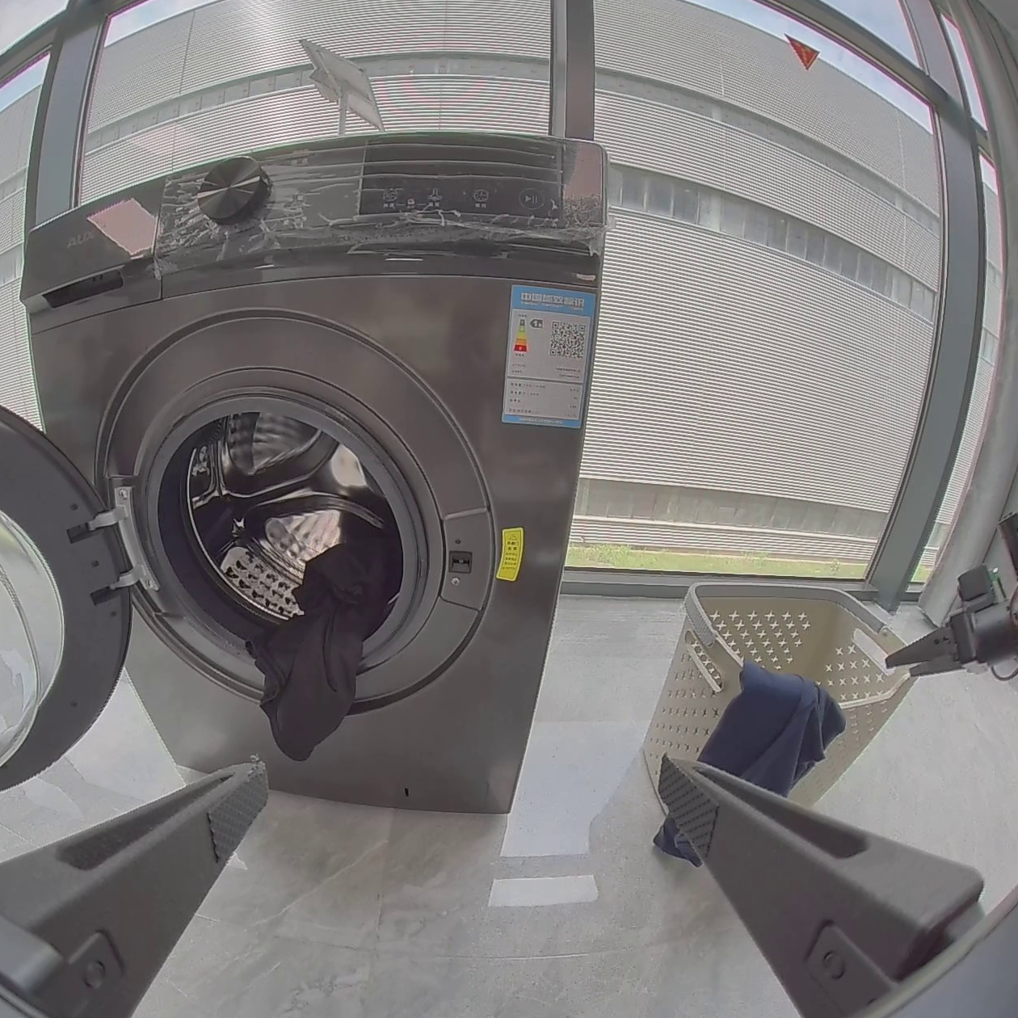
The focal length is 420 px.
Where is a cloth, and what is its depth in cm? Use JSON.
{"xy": [312, 658], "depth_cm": 45.6}
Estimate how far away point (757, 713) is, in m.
0.402
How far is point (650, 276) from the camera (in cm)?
91.4
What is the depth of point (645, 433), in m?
1.110
